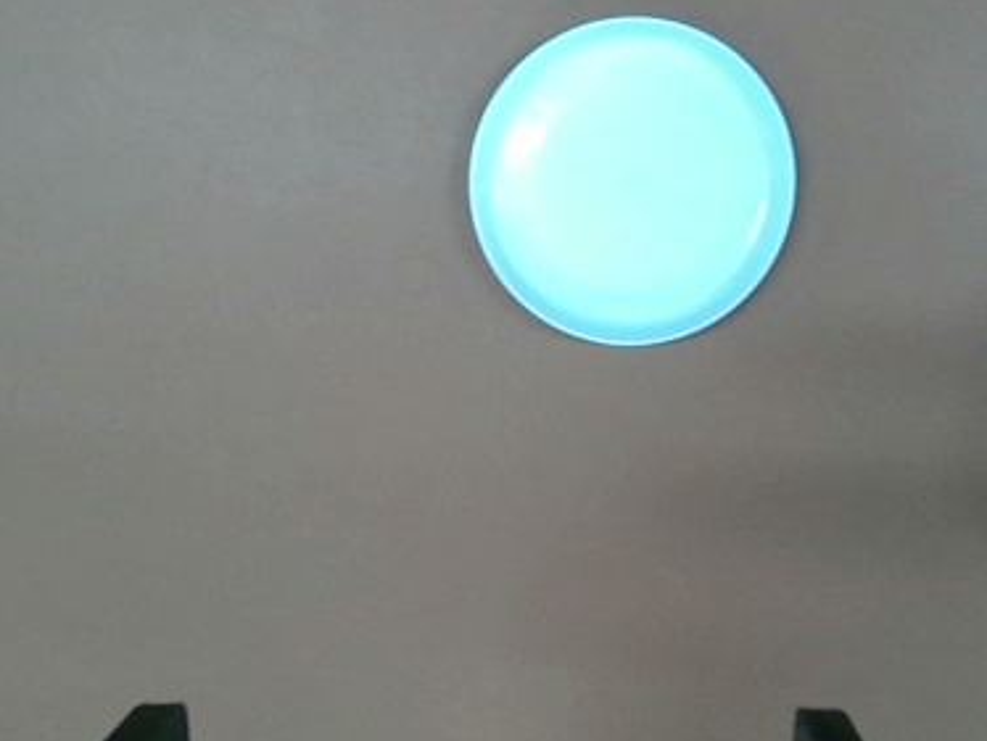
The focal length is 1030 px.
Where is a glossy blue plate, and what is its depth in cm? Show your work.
Location: (632, 156)
Edges: (516, 297), (747, 66)
Size in pixels = √((747 - 516)² + (297 - 66)²) = 327 px
Real size ≈ 18.6 cm
Depth = focal length · real size / size in pixels = 1030 · 18.6 / 327 = 58.6 cm
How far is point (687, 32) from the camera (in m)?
0.571
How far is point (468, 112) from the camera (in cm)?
60.4
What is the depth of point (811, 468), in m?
0.625
